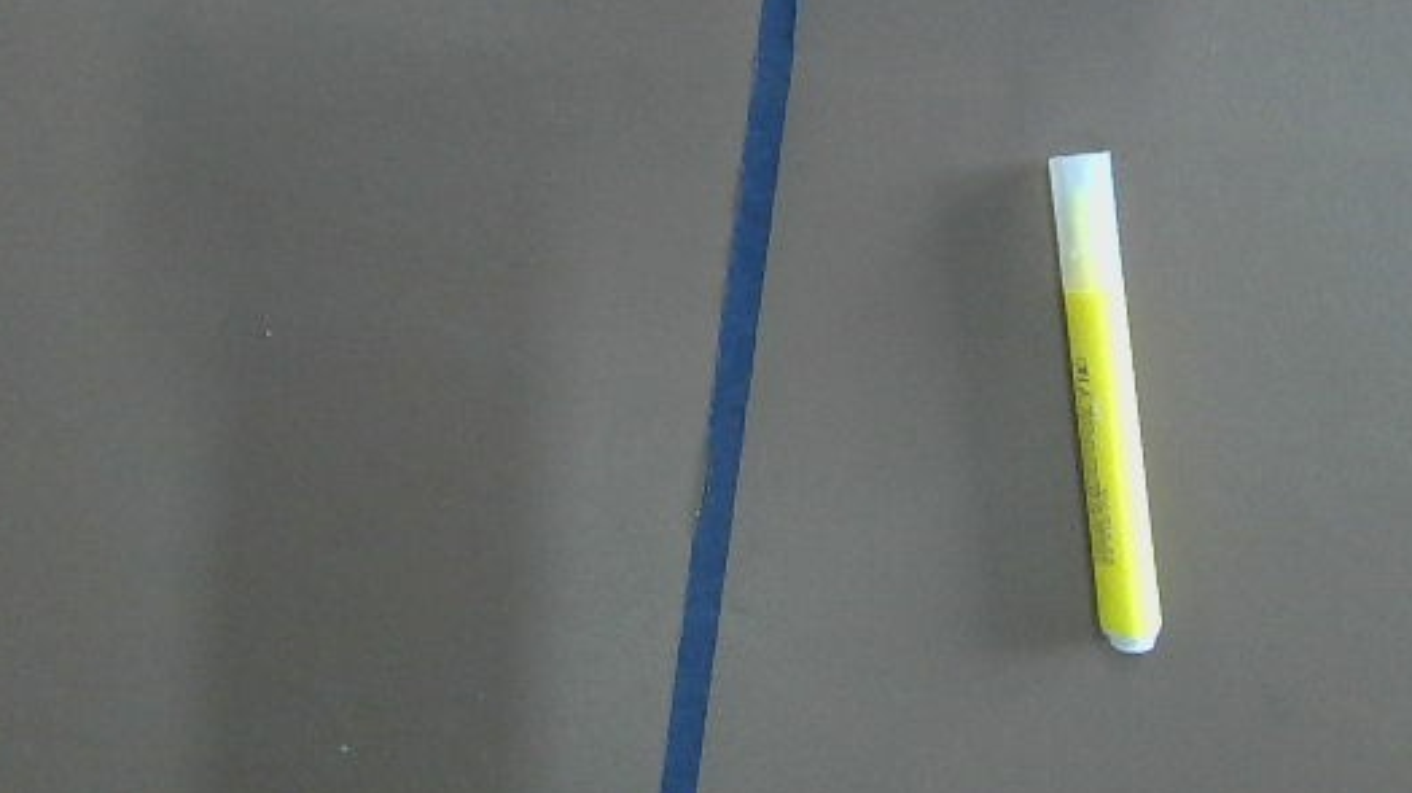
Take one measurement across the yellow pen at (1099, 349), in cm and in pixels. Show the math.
Real size ≈ 13.4 cm
Edges: (1078, 157), (1133, 651)
Apparent size = √((1133 - 1078)² + (651 - 157)²) = 497 px
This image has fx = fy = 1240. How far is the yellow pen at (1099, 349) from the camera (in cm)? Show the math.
Distance from the camera = focal length × real size / apparent size = 1240 × 13.4 / 497 = 33.4 cm
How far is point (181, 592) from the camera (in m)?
0.341
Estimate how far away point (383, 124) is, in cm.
33.4
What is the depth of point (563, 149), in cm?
33.4
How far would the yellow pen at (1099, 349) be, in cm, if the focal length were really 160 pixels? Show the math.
Distance from the camera = focal length × real size / apparent size = 160 × 13.4 / 497 = 4.3 cm
